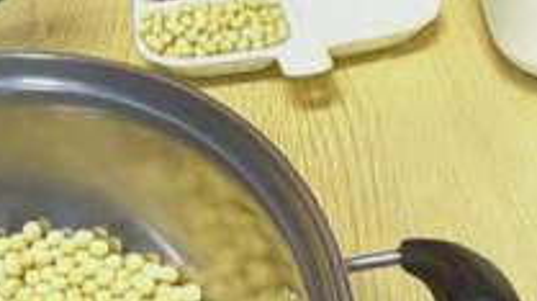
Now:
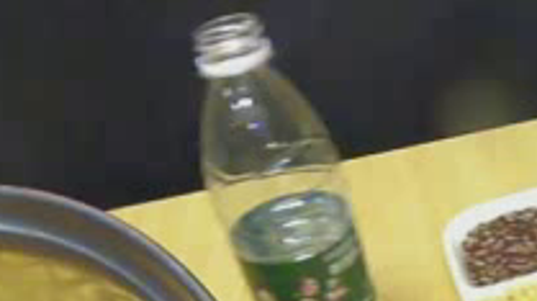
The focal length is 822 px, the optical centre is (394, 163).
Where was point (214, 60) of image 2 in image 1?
out of view
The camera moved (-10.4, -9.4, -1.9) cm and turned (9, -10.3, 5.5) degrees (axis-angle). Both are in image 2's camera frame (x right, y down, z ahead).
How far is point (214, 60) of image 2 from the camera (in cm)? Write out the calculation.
Same point in image 1: out of view, so can't triangulate
Depth by eye ~ 32.3 cm
